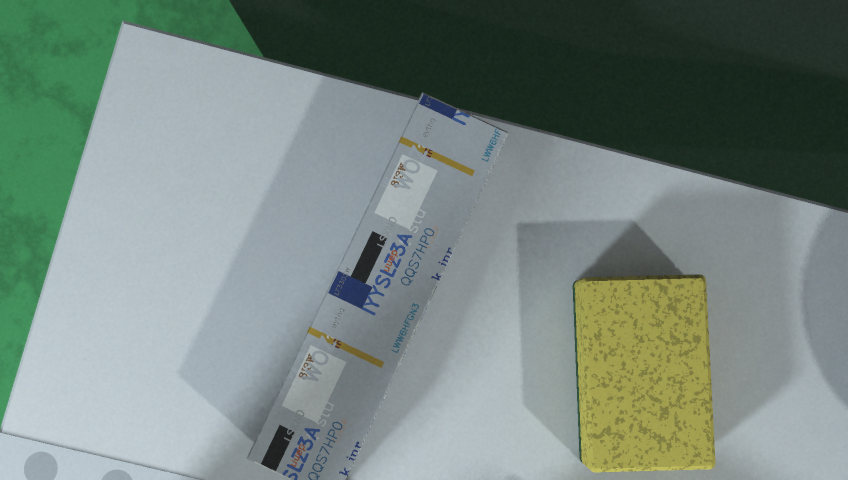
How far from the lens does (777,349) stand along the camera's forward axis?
500 millimetres

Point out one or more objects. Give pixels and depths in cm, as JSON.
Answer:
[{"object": "sponge", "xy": [643, 373], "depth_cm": 46.8}]

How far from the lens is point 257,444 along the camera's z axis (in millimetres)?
458

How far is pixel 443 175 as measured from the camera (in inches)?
18.44

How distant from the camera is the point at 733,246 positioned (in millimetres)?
505

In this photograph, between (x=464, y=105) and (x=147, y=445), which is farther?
(x=464, y=105)

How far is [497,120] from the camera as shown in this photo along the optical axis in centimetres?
51.1

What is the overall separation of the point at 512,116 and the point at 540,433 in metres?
0.425

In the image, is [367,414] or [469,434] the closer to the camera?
[367,414]

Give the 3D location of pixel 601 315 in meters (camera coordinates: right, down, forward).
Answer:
(0.085, 0.036, 0.471)

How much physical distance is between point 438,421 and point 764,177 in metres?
0.471

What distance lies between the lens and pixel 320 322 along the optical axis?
0.463 metres

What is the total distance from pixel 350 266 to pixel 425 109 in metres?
0.083

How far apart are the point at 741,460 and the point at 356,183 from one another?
241mm

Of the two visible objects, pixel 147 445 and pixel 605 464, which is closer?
pixel 605 464

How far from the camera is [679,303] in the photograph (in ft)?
1.545

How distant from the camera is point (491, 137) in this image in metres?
0.470

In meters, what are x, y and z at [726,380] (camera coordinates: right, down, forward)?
(0.154, 0.071, 0.499)
